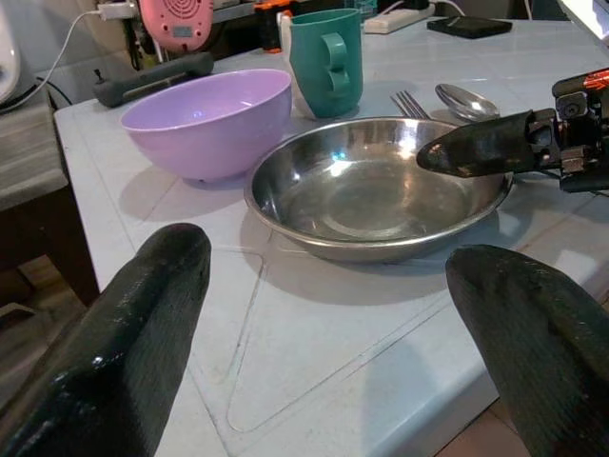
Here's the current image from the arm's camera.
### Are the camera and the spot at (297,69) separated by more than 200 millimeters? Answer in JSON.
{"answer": true}

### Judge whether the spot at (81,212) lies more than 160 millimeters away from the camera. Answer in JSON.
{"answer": true}

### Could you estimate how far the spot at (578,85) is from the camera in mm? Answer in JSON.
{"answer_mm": 185}

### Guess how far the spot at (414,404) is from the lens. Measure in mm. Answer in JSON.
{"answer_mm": 147}

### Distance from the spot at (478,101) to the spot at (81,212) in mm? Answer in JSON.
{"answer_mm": 357}

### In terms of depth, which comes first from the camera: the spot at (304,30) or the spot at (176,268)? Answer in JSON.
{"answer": "spot at (176,268)"}

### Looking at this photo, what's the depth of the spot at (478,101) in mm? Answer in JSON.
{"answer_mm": 339}

